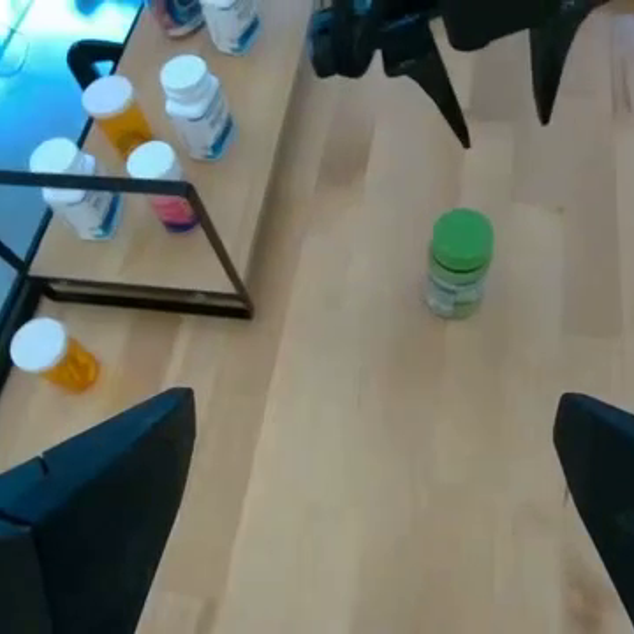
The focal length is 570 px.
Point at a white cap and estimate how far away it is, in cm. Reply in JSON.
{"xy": [41, 342], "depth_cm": 44.7}
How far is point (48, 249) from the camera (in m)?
0.510
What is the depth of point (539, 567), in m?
0.396
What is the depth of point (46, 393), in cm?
49.9
